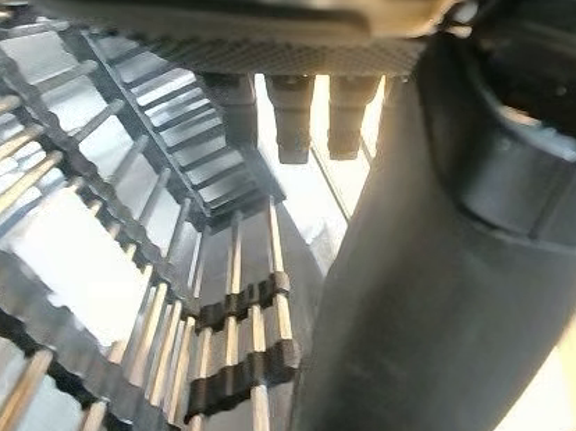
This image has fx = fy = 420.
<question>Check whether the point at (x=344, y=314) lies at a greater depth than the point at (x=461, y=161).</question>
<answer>Yes</answer>
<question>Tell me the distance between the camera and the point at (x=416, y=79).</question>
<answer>57 mm</answer>
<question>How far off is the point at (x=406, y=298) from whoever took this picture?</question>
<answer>61 mm</answer>
